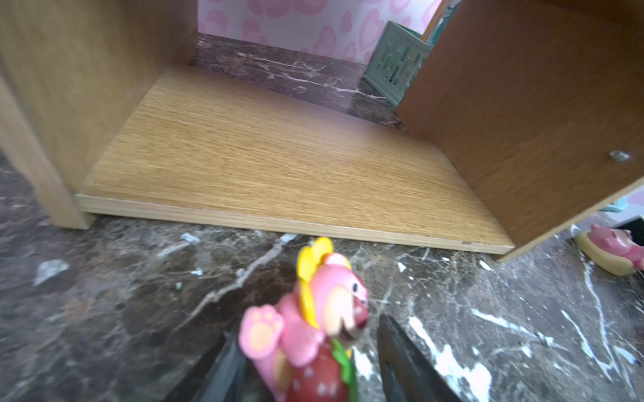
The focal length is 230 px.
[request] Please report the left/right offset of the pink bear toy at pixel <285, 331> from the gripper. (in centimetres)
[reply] left by 1.1 centimetres
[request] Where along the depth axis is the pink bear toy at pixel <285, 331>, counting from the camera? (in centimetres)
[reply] 8.1 centimetres
